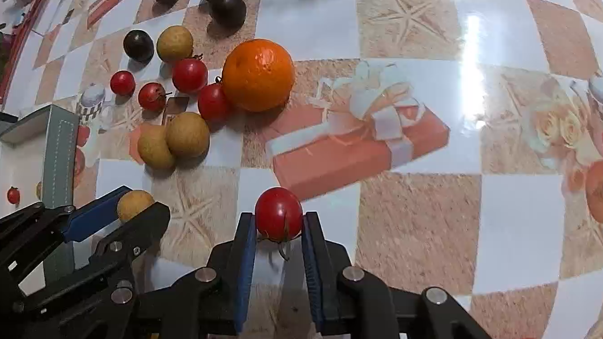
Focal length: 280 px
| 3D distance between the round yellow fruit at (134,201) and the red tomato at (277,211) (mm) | 91 |
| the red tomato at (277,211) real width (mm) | 20 |
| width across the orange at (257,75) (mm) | 37 |
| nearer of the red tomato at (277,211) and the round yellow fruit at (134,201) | red tomato |
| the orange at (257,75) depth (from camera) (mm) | 129 |
